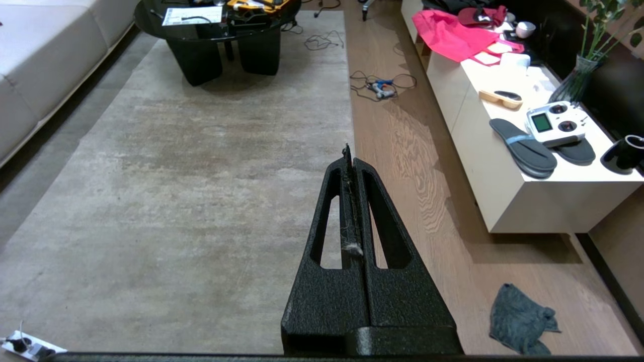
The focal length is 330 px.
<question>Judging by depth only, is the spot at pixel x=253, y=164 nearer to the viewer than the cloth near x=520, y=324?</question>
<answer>No.</answer>
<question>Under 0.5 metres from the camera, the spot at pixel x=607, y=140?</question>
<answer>No.</answer>
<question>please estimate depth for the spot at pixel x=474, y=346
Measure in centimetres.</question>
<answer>It's 103.1 centimetres away.</answer>
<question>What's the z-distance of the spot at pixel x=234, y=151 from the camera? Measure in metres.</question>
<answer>I'd estimate 1.618 metres.</answer>
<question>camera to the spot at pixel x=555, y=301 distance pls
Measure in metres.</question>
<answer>Its depth is about 1.139 metres.</answer>
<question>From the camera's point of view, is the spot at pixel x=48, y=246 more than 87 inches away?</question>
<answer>No.</answer>
